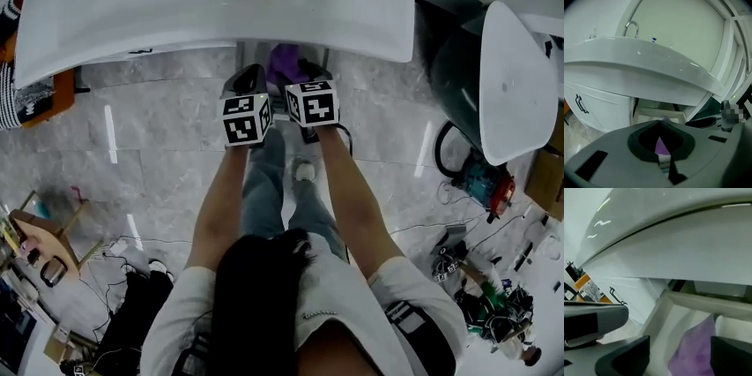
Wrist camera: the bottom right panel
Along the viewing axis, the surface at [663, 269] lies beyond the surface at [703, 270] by 4.6 cm.
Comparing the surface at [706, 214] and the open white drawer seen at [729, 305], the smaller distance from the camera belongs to the surface at [706, 214].
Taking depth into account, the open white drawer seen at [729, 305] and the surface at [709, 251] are 12.9 cm apart.
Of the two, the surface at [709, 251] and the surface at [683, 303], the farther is the surface at [683, 303].
